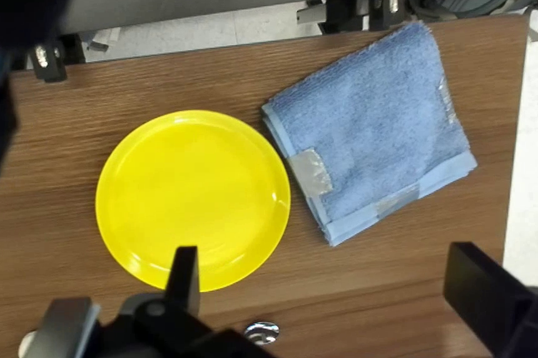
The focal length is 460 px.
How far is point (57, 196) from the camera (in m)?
0.425
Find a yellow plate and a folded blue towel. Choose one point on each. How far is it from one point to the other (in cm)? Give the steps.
Yellow plate: at (191, 195), depth ≈ 44.5 cm
Folded blue towel: at (376, 125), depth ≈ 43.1 cm
Difference in the image plane ≈ 18.7 cm
Depth difference = 44.5 − 43.1 = 1.4 cm
Total distance = √(difference in the image plane² + depth difference²) = √(18.7² + 1.4²) = 18.8 cm
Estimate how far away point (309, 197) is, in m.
0.447
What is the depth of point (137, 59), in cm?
39.5
